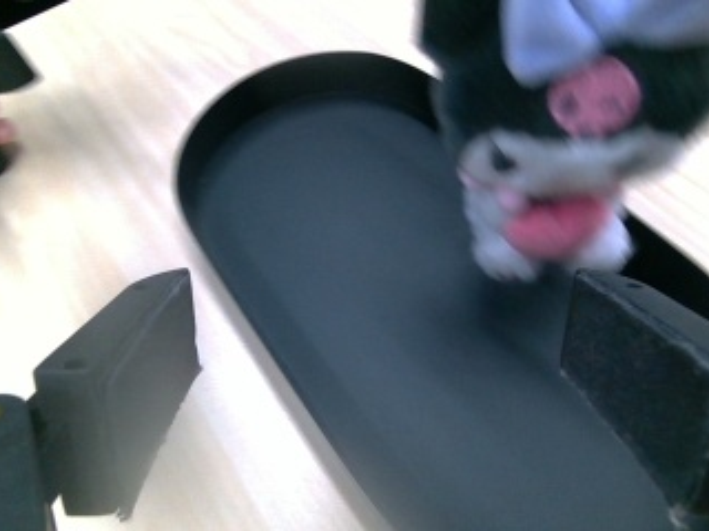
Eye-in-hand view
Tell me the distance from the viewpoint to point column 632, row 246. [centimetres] 21.0 cm
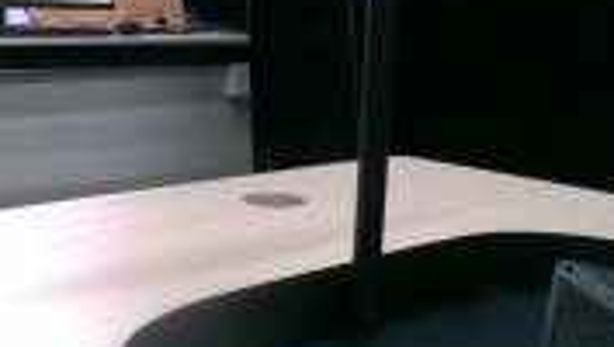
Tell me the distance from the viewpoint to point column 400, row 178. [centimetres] 69.4 cm
